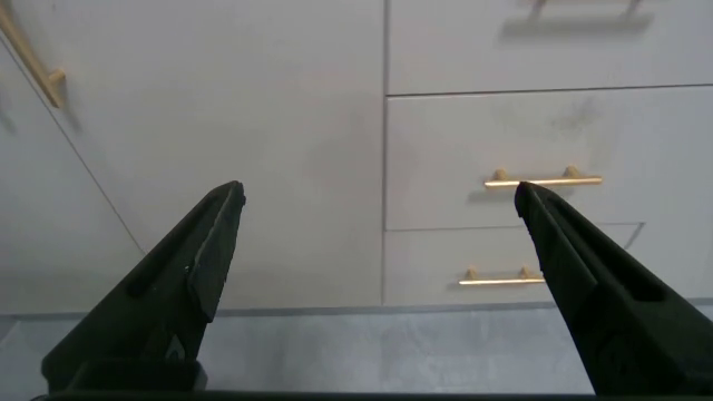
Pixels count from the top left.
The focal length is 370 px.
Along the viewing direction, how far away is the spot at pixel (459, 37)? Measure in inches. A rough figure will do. 14
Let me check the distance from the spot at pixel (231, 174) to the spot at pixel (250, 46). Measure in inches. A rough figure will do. 7
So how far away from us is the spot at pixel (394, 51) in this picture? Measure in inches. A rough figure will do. 15
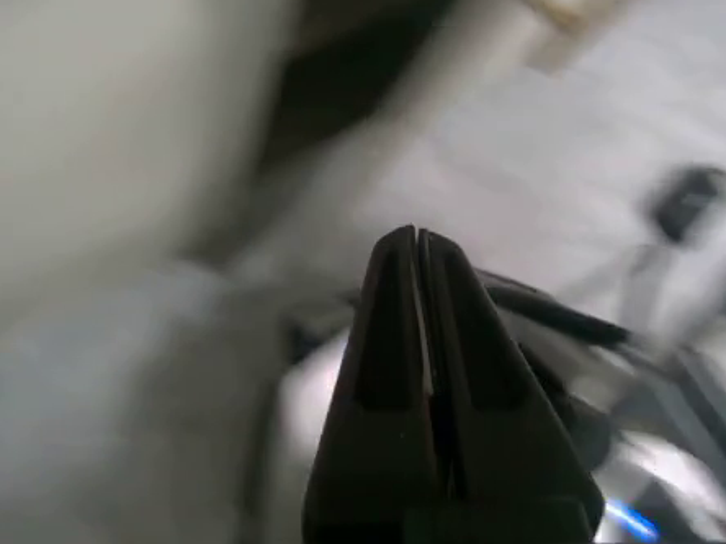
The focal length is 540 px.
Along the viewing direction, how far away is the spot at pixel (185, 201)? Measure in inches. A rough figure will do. 22
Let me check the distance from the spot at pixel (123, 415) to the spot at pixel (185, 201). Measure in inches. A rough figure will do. 12
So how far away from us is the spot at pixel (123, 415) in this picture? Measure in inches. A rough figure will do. 27
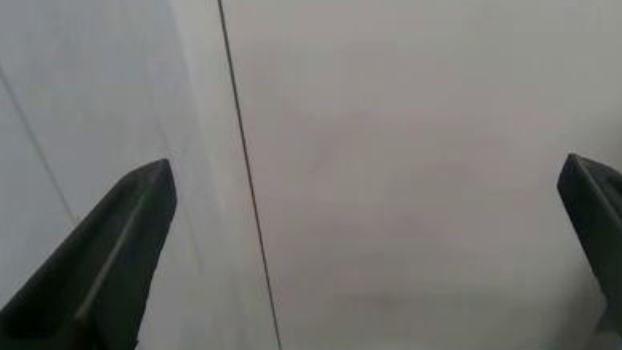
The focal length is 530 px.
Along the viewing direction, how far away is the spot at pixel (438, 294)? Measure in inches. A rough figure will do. 24
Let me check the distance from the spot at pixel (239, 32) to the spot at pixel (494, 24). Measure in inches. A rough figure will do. 8
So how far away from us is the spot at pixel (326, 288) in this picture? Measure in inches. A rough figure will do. 24
